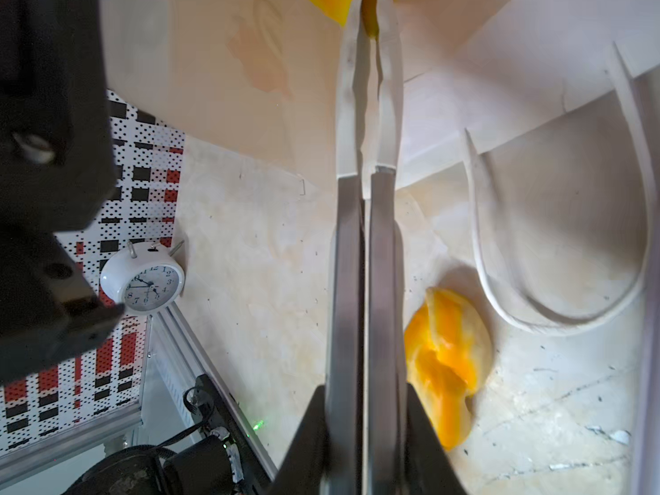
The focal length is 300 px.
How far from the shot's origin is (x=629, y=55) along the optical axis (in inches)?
4.29

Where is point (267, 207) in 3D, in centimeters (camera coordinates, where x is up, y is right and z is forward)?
(3.7, -5.9, 30.0)

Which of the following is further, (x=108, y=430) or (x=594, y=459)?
(x=108, y=430)

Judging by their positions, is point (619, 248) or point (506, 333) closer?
point (619, 248)

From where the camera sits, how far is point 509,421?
0.511ft

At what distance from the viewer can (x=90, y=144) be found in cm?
8.2

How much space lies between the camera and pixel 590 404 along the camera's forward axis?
0.13m

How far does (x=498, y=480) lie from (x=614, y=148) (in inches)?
6.69

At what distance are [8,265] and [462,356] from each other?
165mm

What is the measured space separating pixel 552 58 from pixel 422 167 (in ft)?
0.26

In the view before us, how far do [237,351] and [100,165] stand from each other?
310 millimetres

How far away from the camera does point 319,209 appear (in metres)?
0.25

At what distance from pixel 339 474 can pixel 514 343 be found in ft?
0.41

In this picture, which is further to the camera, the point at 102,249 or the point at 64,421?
the point at 64,421

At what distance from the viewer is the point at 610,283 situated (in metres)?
0.12

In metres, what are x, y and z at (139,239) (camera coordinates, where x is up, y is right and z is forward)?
(0.013, -0.299, 0.511)

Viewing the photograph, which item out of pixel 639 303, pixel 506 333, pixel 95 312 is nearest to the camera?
pixel 95 312

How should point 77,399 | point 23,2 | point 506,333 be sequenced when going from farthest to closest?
point 77,399, point 506,333, point 23,2

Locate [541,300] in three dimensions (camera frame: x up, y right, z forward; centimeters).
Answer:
(-2.5, 10.5, 14.0)

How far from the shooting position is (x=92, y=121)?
3.14 inches

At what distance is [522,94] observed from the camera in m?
0.14

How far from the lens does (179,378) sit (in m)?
0.48
